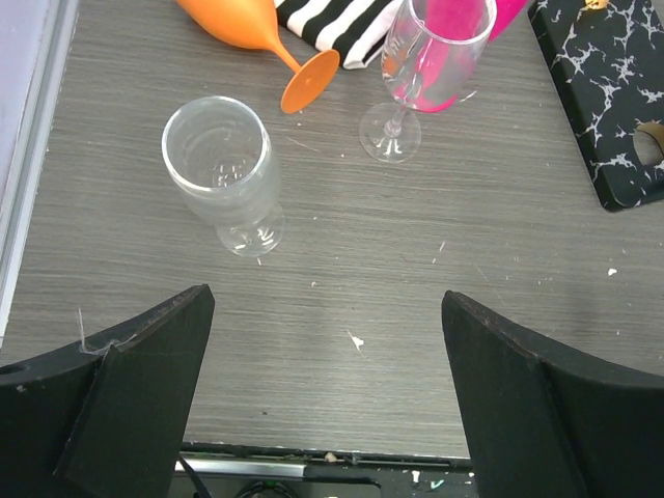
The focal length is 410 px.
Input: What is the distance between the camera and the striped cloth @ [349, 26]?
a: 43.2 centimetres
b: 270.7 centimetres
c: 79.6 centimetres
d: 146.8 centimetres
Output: a: 43.2 centimetres
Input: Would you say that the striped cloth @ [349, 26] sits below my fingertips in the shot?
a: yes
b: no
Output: b: no
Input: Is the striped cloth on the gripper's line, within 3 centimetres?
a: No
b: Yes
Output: a: No
